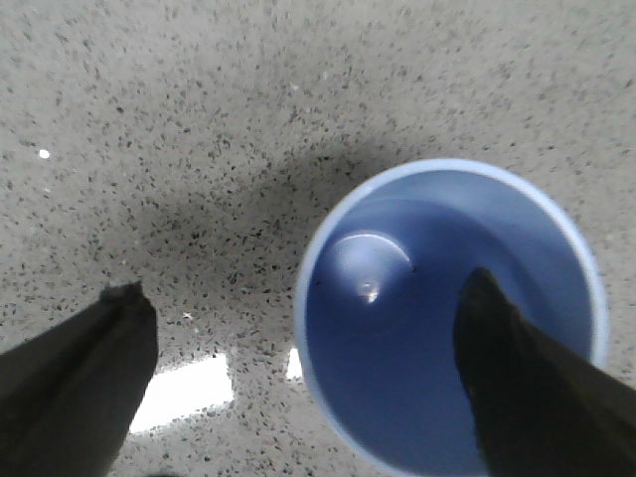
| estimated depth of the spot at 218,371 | 22 cm |
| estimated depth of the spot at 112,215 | 22 cm |
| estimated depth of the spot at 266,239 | 22 cm |
